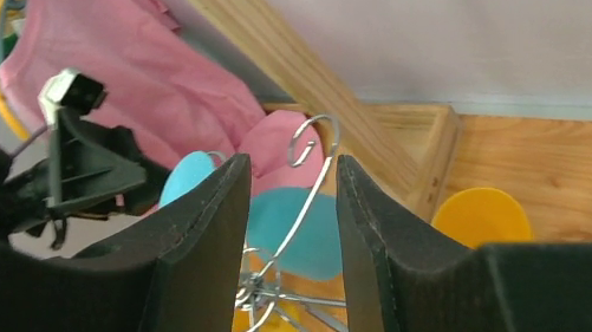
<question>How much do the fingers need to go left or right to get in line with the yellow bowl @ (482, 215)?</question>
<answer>It comes to 16.5 cm right.</answer>
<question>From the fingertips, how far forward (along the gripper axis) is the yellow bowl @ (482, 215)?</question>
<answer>11.7 cm from the fingertips.</answer>
